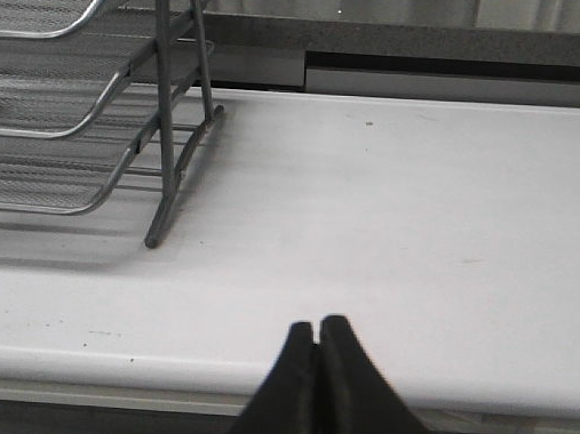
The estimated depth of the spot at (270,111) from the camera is 672 mm.
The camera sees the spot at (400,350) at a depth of 353 mm.
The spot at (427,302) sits 390 mm from the camera.
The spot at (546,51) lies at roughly 665 mm from the camera.
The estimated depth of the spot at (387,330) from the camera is 367 mm.
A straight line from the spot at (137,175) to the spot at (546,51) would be 495 mm long.
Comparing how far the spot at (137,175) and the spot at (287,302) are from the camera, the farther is the spot at (137,175).
